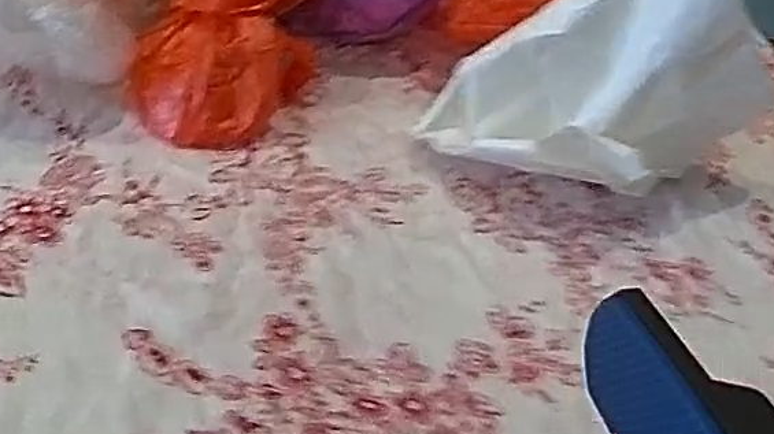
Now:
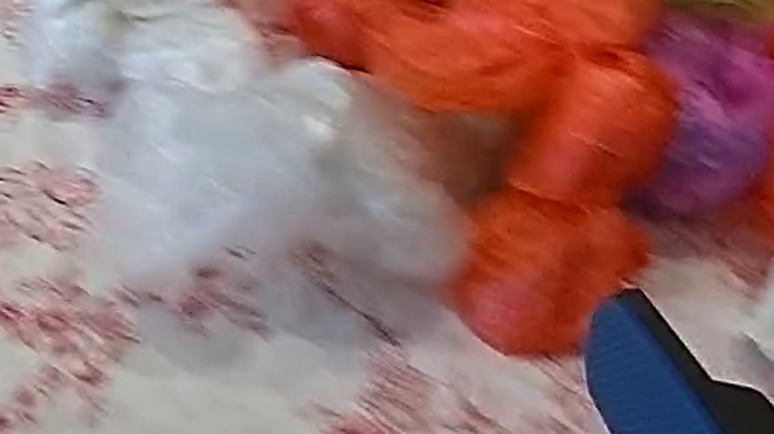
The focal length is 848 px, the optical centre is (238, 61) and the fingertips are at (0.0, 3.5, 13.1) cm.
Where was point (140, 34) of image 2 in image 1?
out of view
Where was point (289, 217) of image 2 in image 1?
out of view
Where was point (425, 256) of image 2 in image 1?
[92, 62]
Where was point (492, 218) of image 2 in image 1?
[159, 34]
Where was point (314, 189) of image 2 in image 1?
out of view
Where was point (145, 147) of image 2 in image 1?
out of view
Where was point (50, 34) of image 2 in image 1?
out of view
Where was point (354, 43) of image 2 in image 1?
out of view
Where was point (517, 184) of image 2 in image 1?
[181, 4]
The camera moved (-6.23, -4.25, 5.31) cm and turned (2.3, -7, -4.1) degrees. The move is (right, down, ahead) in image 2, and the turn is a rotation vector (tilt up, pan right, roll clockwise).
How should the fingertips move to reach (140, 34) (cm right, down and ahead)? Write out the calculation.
In image 1: out of view, so can't triangulate
Depth ≈ 27.7 cm
Right of the camera = (x − centre x) × depth / focal length = (140 − 238) × 27.7 / 848 = -3.2 cm
Down from the camera = (y − centre y) × depth / focal length = (34 − 61) × 27.7 / 848 = -0.9 cm
Offset = (right, down, depth) − fingertips = (-3.2, -0.9, 27.7) − (0.0, 3.5, 13.1) = (-3.2, -4.4, 14.6) cm
If I closed now, would that point be between the fingertips? no
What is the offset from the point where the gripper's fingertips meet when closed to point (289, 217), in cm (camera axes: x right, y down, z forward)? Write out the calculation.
In image 1: out of view, so can't triangulate
Depth ≈ 20.5 cm
Right of the camera = (x − centre x) × depth / focal length = (289 − 238) × 20.5 / 848 = 1.2 cm
Down from the camera = (y − centre y) × depth / focal length = (217 − 61) × 20.5 / 848 = 3.8 cm
Offset = (right, down, depth) − fingertips = (1.2, 3.8, 20.5) − (0.0, 3.5, 13.1) = (1.2, 0.3, 7.4) cm
If I closed now, would that point be between the fingertips? no
